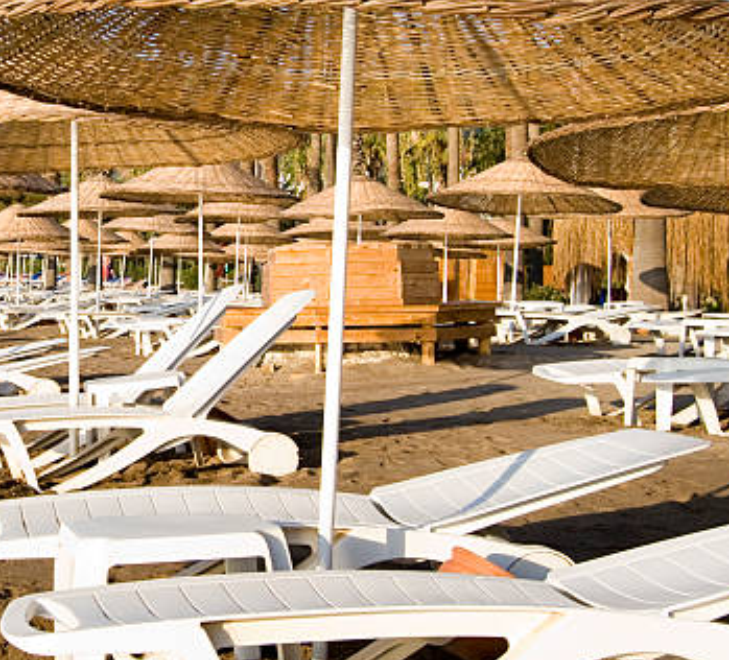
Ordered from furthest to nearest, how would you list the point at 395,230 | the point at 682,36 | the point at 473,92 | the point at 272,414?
the point at 395,230 → the point at 272,414 → the point at 473,92 → the point at 682,36

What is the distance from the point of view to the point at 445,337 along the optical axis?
13.8 m

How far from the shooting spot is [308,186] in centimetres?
4064

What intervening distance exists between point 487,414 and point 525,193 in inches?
243

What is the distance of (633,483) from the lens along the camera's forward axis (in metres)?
6.38

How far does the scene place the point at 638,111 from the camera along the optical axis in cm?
427

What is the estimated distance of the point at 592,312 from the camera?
667 inches

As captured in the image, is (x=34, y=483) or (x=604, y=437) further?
(x=34, y=483)

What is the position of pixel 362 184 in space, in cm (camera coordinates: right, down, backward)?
(-3, -214, -1812)

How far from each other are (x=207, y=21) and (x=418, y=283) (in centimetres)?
966

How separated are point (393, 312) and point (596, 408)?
4366 mm

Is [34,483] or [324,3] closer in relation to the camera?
[324,3]

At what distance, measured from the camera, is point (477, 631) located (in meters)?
2.69

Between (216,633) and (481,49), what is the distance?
2462mm

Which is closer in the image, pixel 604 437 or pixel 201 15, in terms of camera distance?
pixel 201 15

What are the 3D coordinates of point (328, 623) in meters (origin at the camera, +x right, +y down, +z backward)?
(-0.07, 0.59, -2.57)

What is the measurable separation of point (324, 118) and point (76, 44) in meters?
1.07

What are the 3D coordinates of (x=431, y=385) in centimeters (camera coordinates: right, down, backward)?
(62, 51, -1152)

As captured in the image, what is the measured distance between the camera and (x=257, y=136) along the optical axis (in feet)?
23.5

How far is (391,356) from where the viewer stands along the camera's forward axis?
45.6 feet

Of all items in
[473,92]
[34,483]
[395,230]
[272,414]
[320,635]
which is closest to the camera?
[320,635]

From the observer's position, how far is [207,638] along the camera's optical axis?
8.16 feet

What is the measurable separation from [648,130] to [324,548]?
16.4 ft
